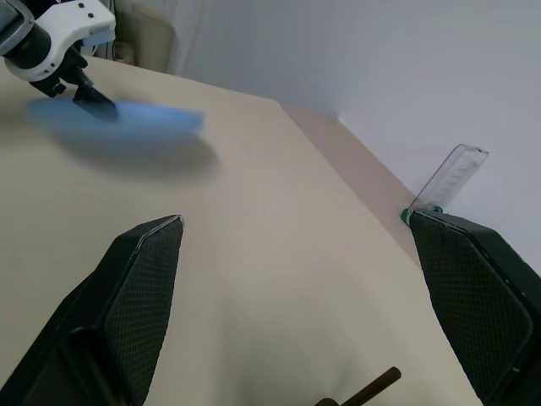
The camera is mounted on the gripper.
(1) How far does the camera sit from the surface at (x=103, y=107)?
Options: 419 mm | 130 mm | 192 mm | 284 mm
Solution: 419 mm
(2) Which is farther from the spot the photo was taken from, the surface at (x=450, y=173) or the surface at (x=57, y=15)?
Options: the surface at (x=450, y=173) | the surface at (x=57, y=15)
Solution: the surface at (x=450, y=173)
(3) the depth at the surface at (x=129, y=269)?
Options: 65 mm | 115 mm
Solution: 65 mm
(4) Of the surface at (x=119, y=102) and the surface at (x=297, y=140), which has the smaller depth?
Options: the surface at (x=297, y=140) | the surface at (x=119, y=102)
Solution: the surface at (x=119, y=102)
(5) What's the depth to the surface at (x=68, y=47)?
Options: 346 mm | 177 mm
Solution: 346 mm
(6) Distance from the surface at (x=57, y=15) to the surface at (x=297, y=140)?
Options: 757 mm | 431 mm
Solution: 431 mm
